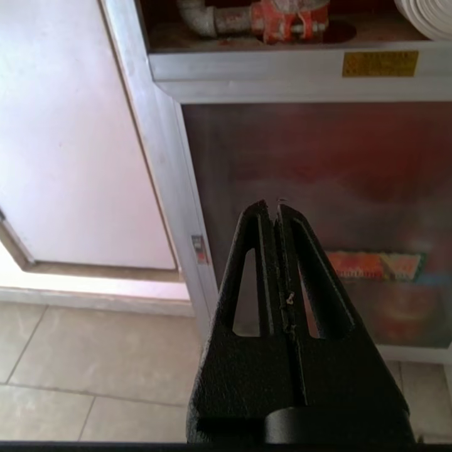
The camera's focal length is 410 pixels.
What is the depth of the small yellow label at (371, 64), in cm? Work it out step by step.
Actual size: about 9.1 cm
Edges: (343, 64), (416, 64)
Apparent size = 416 - 343 = 73 px
Depth = focal length * actual size / apparent size = 410 * 9.1 / 73 = 51.1 cm
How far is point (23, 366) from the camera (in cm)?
129.2
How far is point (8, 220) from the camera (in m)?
1.21
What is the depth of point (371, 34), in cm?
53.4
